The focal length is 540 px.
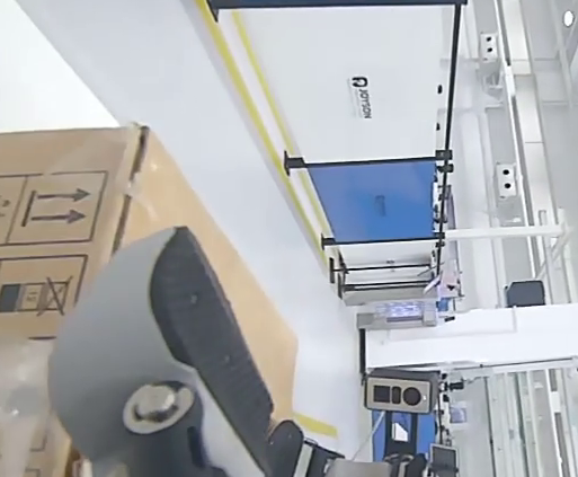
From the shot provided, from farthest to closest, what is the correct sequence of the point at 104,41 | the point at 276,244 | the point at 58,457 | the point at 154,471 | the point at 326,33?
the point at 276,244, the point at 326,33, the point at 104,41, the point at 58,457, the point at 154,471

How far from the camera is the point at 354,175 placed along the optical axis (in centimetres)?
381.9

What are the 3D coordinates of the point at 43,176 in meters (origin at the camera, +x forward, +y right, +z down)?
(0.256, -0.097, -0.025)

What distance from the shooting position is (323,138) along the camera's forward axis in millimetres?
3491

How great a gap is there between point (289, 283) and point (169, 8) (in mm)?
2037

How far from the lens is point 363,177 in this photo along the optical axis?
3.83 meters

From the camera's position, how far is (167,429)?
0.08m

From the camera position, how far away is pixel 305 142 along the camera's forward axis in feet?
11.66

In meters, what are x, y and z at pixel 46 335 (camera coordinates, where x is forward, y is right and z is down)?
(0.219, -0.082, 0.034)

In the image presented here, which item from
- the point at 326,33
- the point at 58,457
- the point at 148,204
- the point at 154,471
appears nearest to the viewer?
the point at 154,471

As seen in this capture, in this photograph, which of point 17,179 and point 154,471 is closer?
point 154,471

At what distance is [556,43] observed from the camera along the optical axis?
7217 mm

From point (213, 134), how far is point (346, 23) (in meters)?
0.82

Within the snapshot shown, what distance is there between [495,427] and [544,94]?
4.76m

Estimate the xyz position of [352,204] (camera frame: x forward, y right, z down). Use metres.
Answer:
(4.187, 0.473, -0.261)

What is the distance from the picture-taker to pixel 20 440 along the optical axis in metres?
0.20

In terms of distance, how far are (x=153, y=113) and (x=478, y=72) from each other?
5.97m

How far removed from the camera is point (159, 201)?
0.27 meters

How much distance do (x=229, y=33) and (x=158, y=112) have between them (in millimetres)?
803

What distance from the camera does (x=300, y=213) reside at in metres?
4.20

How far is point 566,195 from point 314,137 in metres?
4.74

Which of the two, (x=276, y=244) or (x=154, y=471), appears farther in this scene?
(x=276, y=244)

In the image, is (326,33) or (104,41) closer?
(104,41)
